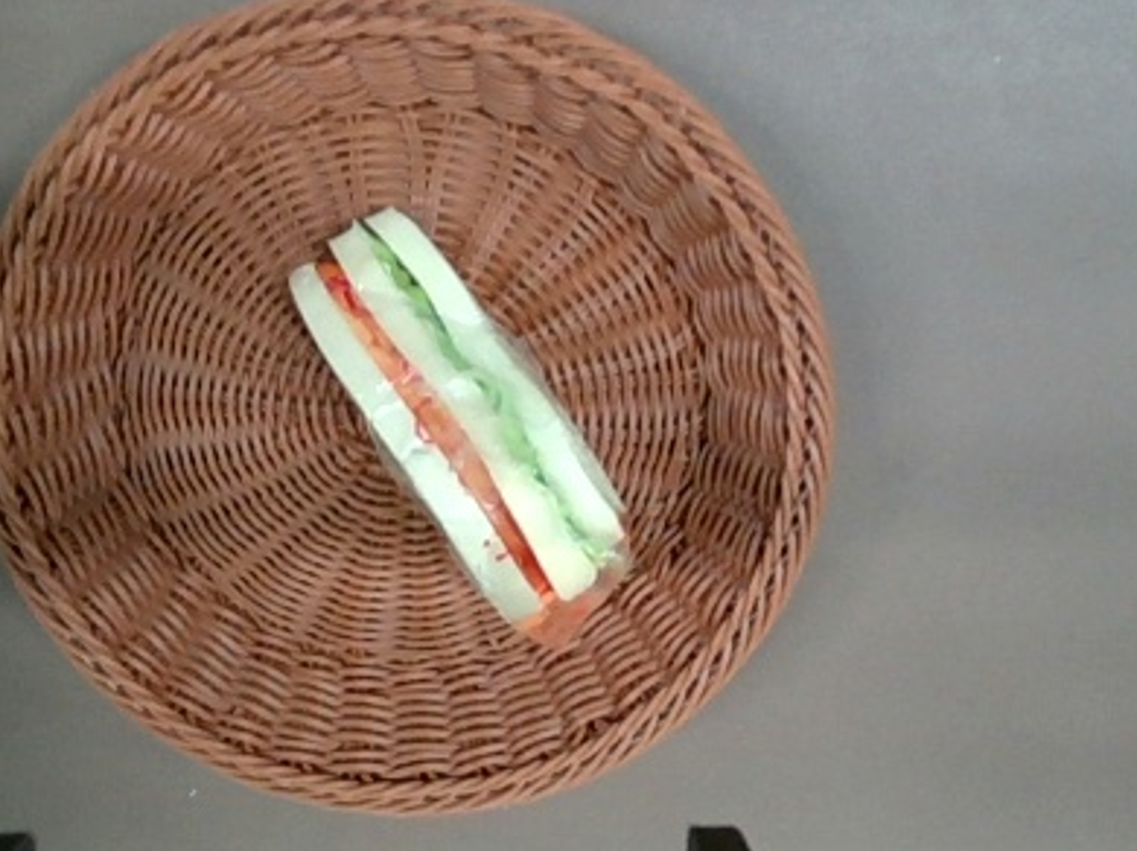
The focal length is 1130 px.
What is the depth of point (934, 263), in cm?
42.0
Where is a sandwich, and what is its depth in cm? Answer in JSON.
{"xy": [456, 421], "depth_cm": 34.4}
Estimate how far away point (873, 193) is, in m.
0.41
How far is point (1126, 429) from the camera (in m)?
0.44
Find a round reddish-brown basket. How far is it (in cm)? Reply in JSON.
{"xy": [135, 569], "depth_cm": 42.5}
